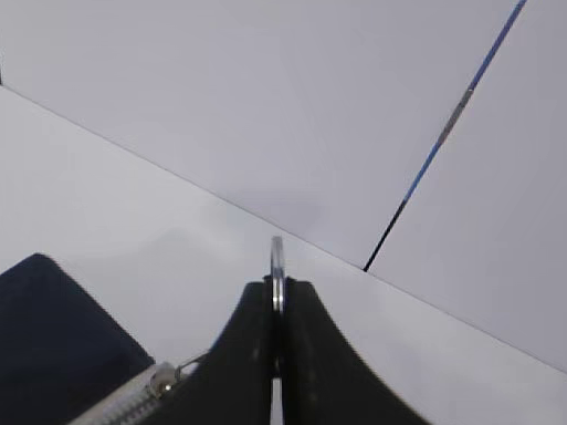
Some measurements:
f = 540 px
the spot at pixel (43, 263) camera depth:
42 cm.
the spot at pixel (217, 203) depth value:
51 cm.
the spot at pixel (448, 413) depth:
41 cm.
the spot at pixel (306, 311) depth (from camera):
10 cm.
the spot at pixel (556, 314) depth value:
43 cm.
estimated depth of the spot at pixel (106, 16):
43 cm.
